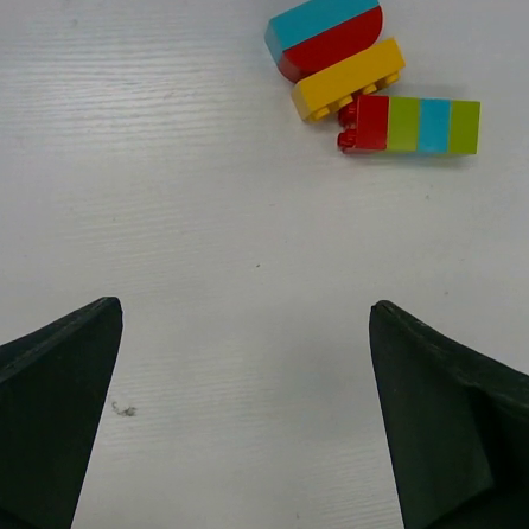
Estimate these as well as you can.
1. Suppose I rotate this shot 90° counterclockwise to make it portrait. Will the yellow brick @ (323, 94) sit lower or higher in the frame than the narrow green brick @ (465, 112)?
lower
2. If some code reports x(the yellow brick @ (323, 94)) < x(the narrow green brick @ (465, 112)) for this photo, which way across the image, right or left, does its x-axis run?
right
